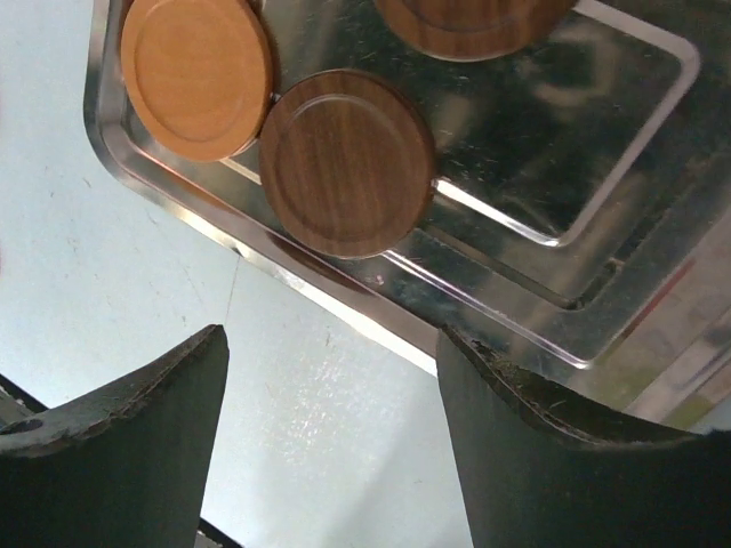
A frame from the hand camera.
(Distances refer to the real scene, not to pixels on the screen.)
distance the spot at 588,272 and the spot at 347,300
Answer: 0.12 metres
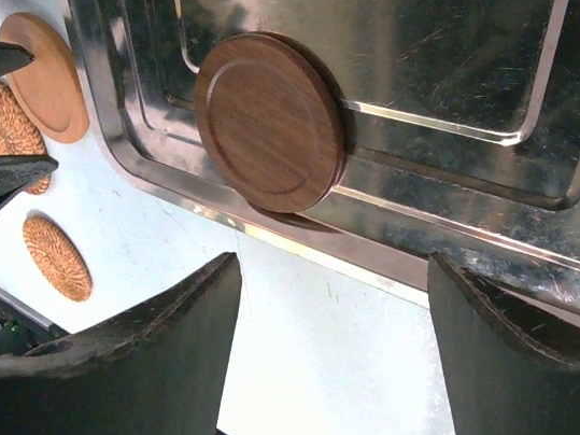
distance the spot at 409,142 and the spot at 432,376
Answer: 0.14 metres
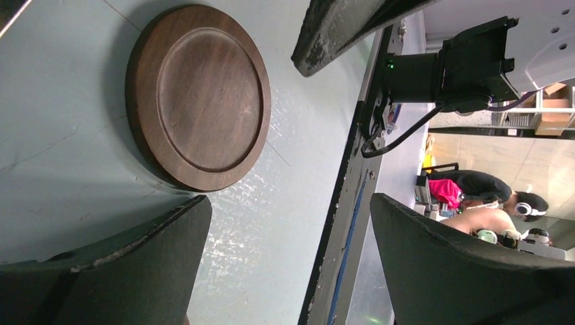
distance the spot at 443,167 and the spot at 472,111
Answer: 2.56 metres
